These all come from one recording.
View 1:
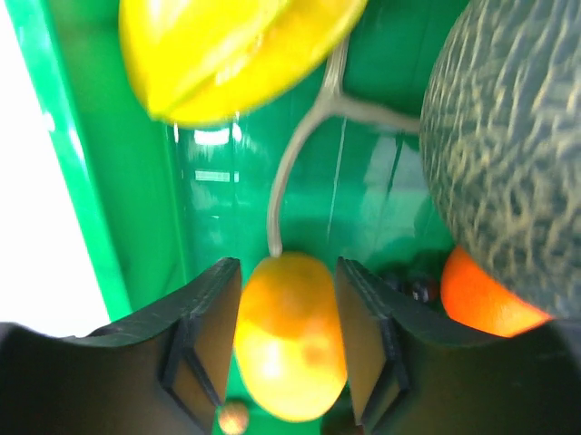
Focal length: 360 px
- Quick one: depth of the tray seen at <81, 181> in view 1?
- 11.7 centimeters
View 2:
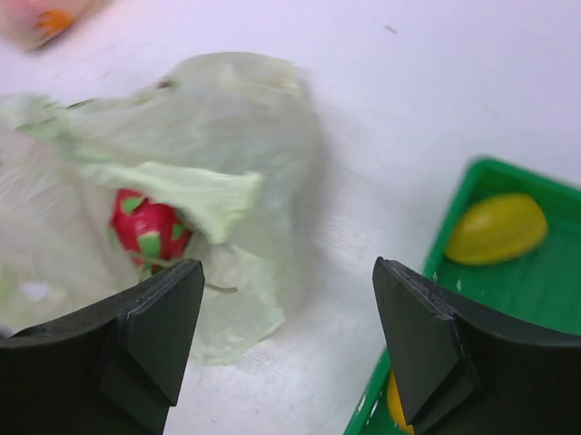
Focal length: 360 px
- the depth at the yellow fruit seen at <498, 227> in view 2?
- 33.8 centimeters
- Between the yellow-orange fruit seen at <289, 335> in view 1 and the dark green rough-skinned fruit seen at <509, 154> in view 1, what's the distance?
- 11.3 centimeters
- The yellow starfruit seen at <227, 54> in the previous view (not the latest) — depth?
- 9.9 centimeters
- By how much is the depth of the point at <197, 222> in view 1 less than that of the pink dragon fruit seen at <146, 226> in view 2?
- 20.8 centimeters
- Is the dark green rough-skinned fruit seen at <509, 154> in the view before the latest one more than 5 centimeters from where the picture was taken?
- yep
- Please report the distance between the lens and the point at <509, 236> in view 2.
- 33.7 centimeters
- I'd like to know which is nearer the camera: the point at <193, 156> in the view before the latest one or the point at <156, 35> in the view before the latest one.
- the point at <156, 35> in the view before the latest one
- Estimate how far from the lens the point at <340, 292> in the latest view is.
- 41.3 centimeters
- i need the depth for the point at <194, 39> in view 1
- 9.9 centimeters
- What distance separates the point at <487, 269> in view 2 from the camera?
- 37.6 centimeters
